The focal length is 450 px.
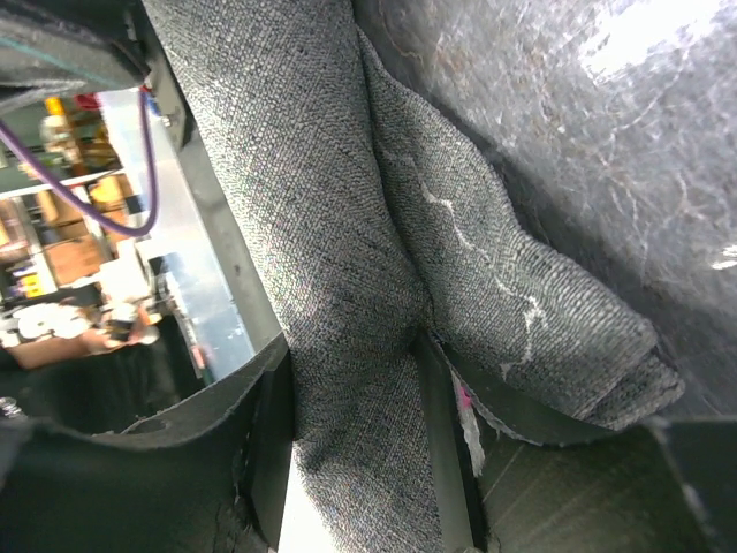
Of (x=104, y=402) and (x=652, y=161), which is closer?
(x=652, y=161)

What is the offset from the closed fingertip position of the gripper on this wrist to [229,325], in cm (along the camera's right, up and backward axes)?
(-13.0, -2.5, -28.7)

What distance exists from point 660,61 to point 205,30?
9.9 cm

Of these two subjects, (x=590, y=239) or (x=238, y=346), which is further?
(x=238, y=346)

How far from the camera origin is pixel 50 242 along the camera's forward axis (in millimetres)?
3205

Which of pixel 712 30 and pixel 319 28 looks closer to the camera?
pixel 712 30

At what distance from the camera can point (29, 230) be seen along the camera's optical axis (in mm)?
3165

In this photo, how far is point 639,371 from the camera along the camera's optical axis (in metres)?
0.09

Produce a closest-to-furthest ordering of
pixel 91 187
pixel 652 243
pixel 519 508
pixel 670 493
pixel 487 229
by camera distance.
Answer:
pixel 670 493
pixel 519 508
pixel 652 243
pixel 487 229
pixel 91 187

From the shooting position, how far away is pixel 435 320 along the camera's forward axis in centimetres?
13.3

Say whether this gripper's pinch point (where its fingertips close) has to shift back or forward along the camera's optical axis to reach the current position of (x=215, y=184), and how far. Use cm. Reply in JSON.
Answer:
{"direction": "forward", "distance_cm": 16.3}

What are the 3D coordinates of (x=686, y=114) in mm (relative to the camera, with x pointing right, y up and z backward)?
(51, 26, -71)

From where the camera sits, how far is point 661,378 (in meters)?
0.09

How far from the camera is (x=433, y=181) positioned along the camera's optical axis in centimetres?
12.0

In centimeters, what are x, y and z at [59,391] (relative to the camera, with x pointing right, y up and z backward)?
(-62.5, -23.1, -90.7)

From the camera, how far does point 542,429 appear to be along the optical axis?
7.1 centimetres

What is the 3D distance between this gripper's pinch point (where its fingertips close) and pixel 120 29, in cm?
28.4

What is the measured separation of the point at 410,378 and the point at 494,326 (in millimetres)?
31

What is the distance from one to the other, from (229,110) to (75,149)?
490.3cm

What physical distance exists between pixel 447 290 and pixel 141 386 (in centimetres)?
106.1

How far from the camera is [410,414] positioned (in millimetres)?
131

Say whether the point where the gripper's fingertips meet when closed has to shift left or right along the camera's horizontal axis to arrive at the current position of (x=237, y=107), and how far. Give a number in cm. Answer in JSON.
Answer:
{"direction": "left", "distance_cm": 3.1}

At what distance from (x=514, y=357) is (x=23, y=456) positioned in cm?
10.3

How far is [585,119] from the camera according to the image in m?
0.08

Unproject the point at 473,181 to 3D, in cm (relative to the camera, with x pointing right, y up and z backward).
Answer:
(2.6, 2.3, -10.9)

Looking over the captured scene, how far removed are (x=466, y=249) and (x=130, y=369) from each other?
1.08 metres

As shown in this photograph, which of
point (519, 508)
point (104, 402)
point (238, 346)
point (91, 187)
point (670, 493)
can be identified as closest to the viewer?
point (670, 493)
